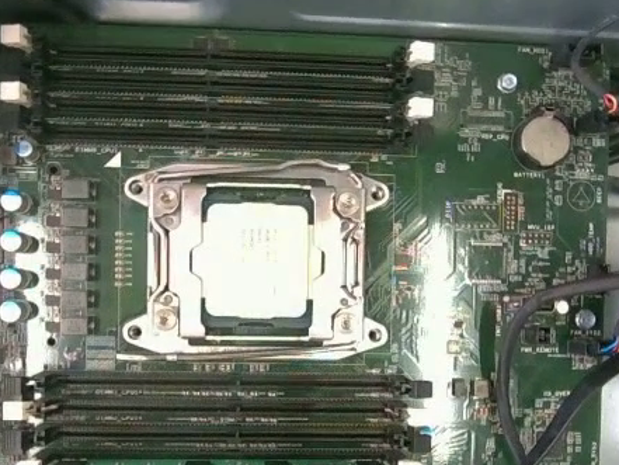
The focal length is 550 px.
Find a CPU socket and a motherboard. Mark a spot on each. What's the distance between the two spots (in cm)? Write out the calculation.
CPU socket: at (256, 245), depth ≈ 21.1 cm
Motherboard: at (159, 269), depth ≈ 21.3 cm
Offset in the image plane ≈ 3.8 cm
Depth offset = 21.3 − 21.1 = 0.2 cm
Straight-line distance = √(offset in the image plane² + depth offset²) = √(3.8² + 0.2²) = 3.8 cm
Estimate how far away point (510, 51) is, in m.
0.222
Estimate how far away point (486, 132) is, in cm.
22.2
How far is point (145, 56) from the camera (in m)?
0.211
